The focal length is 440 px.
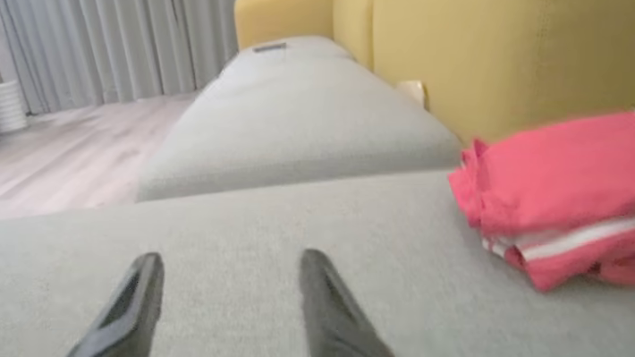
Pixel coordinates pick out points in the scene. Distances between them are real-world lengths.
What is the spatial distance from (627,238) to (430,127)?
0.511 meters

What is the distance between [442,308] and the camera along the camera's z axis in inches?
10.73

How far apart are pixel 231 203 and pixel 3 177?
2.100m

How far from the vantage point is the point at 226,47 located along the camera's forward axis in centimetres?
378.5

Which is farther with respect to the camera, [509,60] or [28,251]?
[509,60]

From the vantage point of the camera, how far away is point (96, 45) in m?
3.655

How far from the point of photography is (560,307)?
0.273 metres

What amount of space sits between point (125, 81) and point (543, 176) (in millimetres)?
4012

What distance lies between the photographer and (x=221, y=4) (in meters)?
3.670

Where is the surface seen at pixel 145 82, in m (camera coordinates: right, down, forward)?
(-1.518, -0.863, 3.803)

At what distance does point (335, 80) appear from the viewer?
1.141 metres

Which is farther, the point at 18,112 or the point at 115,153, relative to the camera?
the point at 18,112

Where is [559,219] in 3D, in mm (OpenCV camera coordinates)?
(140, 26, 290)

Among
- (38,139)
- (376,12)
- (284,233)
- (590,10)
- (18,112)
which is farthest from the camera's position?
(18,112)

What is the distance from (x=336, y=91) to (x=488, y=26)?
0.353m

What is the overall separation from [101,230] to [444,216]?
1.037 feet

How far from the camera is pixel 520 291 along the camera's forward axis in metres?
0.287

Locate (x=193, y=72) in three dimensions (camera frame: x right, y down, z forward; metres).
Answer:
(-1.077, -0.926, 3.827)

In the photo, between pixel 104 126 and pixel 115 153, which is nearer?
pixel 115 153

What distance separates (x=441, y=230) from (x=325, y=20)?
2.687 meters

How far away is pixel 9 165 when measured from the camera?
2.134m

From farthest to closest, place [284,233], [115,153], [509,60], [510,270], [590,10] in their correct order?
[115,153], [509,60], [590,10], [284,233], [510,270]

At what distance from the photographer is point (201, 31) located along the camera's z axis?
3725 millimetres
